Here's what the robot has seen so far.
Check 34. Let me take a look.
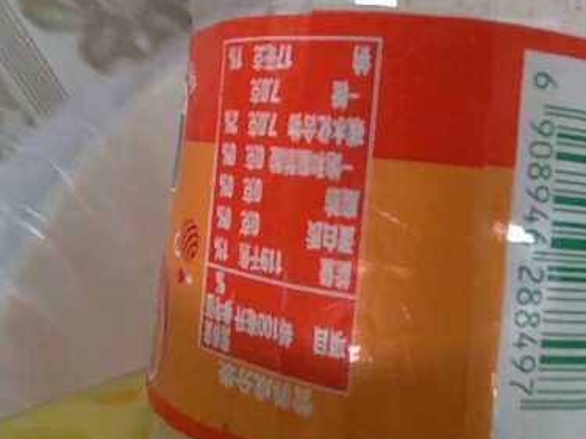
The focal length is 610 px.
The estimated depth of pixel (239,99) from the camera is two inches.
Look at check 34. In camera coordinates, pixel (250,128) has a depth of two inches.
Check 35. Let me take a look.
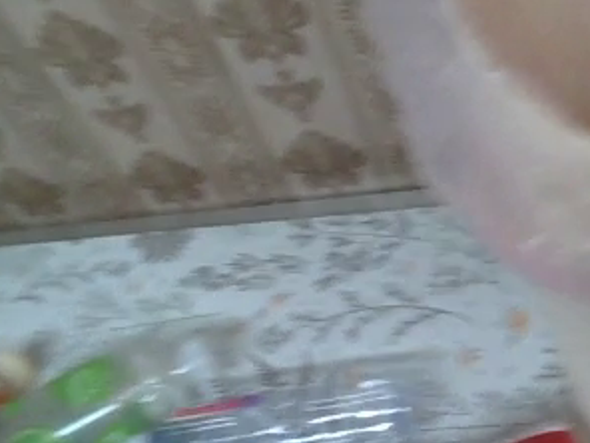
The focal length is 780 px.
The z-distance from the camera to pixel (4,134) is twenty-six inches.
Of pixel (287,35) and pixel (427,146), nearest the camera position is pixel (427,146).
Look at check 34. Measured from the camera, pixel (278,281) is two inches away.
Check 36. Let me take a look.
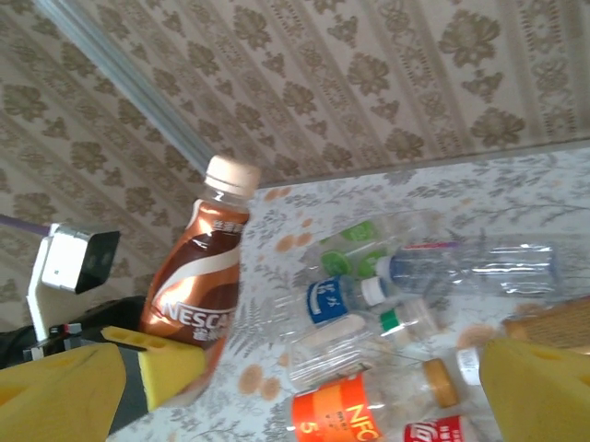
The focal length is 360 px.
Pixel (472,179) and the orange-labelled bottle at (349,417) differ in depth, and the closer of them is the orange-labelled bottle at (349,417).
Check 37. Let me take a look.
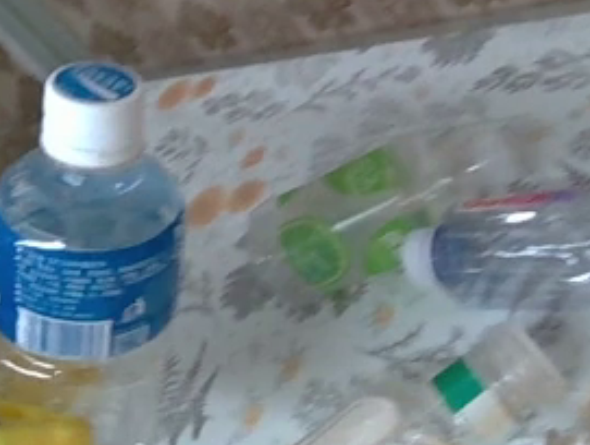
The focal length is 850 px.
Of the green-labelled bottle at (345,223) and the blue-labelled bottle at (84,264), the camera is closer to the blue-labelled bottle.
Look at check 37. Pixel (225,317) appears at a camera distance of twenty-two inches.
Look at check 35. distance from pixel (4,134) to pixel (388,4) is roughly nineteen inches
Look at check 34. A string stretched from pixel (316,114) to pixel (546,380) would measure one inch.
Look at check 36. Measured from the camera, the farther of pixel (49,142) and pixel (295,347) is pixel (49,142).
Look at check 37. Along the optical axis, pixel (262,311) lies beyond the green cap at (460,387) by seven inches.
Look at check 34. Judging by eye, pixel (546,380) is two inches from the camera.
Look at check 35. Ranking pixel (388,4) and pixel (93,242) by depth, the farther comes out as pixel (93,242).
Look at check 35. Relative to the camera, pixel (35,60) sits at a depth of twenty-four inches.
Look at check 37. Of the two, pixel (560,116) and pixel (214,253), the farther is pixel (214,253).
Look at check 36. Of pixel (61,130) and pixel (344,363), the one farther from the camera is pixel (61,130).
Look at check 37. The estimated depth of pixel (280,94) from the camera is twenty-seven inches.
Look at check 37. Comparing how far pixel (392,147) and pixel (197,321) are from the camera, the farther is pixel (197,321).
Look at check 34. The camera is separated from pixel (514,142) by two inches.
